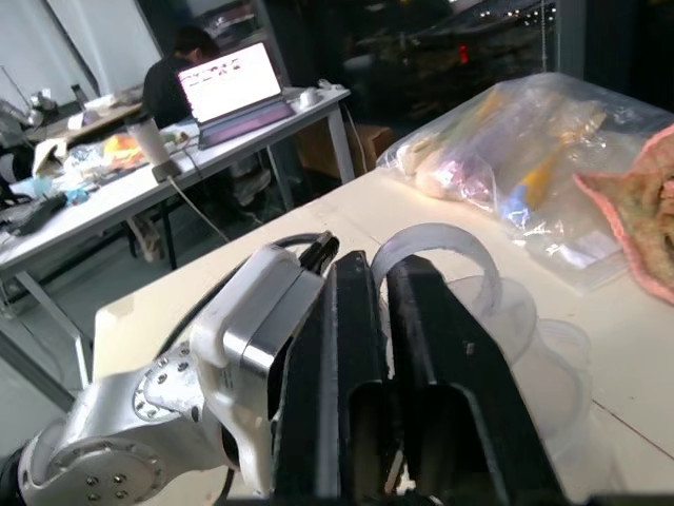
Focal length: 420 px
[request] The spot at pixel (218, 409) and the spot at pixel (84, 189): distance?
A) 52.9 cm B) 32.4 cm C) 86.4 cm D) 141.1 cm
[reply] D) 141.1 cm
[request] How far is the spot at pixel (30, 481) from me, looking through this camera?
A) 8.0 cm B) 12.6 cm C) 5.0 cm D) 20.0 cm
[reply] D) 20.0 cm
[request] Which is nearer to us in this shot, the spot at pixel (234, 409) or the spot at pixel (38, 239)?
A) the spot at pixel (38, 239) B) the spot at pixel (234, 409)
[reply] B) the spot at pixel (234, 409)
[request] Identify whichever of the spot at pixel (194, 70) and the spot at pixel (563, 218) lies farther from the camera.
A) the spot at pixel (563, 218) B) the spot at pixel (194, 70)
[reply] B) the spot at pixel (194, 70)
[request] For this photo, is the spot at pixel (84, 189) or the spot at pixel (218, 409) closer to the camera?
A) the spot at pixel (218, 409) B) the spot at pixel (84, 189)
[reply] A) the spot at pixel (218, 409)
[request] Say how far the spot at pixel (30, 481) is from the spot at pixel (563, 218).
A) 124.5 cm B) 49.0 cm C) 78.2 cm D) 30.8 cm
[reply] B) 49.0 cm
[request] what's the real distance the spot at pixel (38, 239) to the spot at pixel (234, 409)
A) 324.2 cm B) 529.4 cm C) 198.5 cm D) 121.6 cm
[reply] D) 121.6 cm
